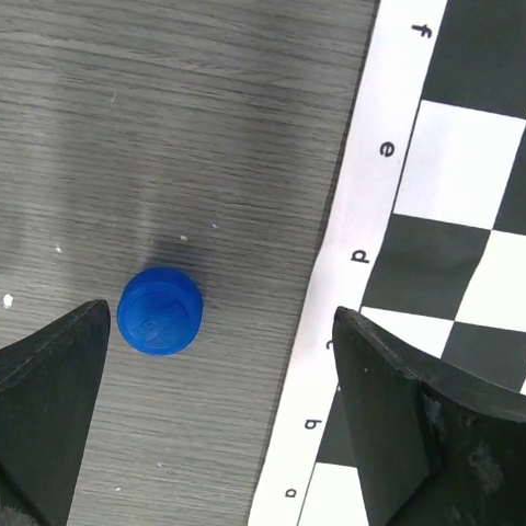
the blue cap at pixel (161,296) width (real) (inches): 1.1
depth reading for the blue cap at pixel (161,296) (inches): 6.4
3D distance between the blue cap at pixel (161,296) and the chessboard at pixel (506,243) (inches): 4.9
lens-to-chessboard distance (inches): 6.6
